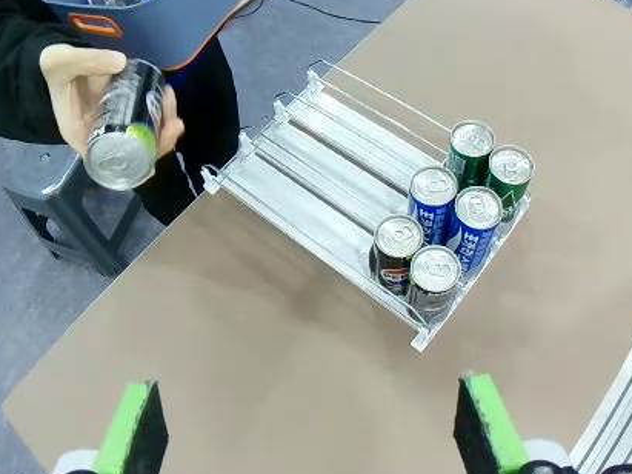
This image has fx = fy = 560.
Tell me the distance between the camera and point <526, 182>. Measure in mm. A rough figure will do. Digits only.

574

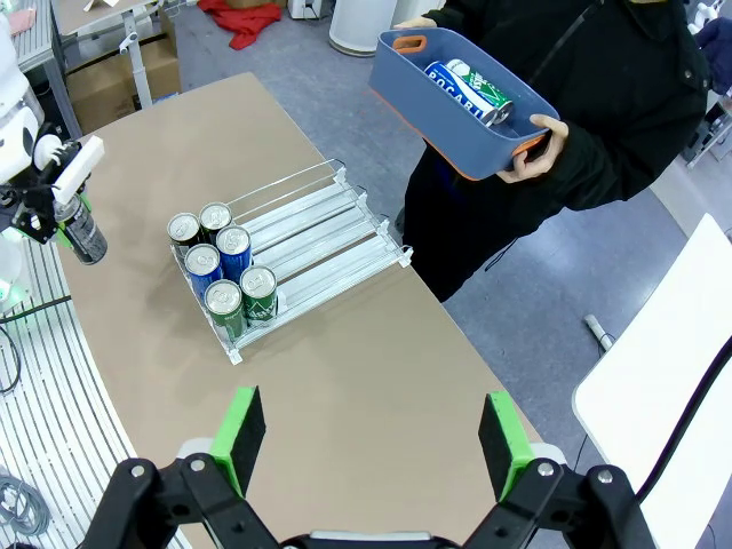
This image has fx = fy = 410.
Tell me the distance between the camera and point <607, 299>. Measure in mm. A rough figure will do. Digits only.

2034

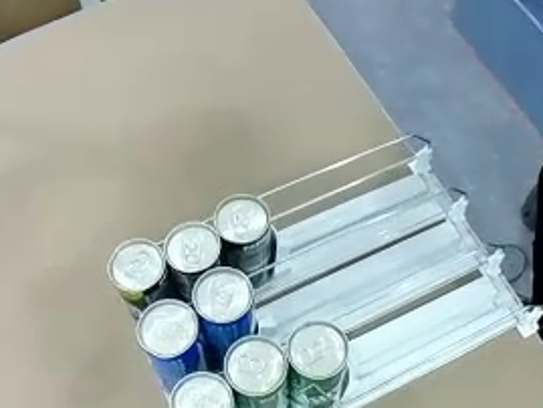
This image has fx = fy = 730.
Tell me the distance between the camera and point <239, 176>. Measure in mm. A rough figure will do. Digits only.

840

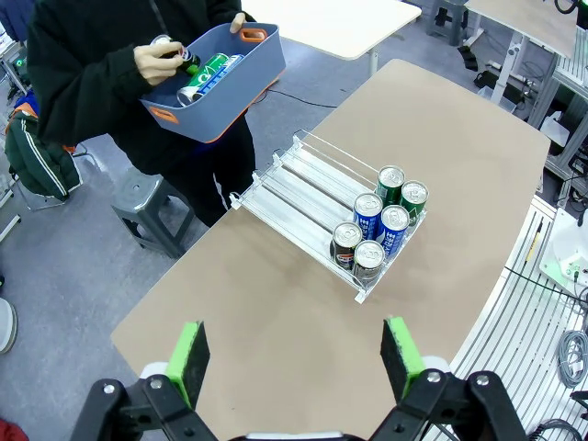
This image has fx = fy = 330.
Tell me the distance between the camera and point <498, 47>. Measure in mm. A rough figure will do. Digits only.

2425

